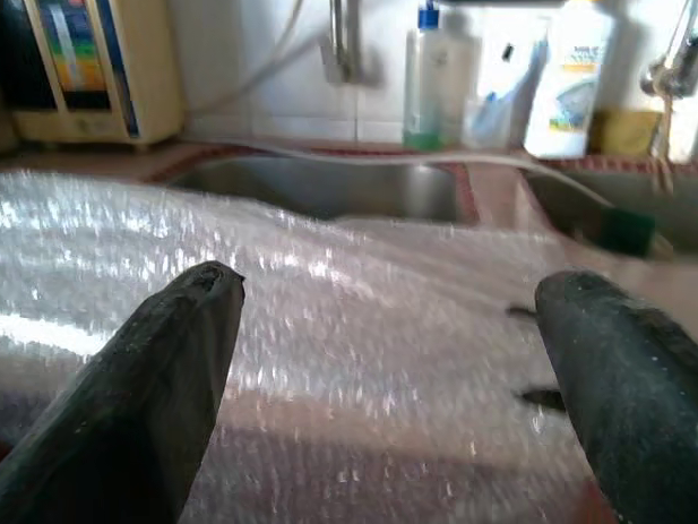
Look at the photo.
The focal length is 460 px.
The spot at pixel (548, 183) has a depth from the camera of 637 millimeters.
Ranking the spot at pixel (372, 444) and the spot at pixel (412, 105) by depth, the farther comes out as the spot at pixel (412, 105).
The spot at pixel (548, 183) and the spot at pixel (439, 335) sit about 468 millimeters from each other.
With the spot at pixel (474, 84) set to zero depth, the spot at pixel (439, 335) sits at -457 millimeters.
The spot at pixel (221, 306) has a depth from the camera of 86 millimeters.
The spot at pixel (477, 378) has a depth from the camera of 241 millimeters.
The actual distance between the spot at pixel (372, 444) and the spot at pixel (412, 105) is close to 559 millimeters.
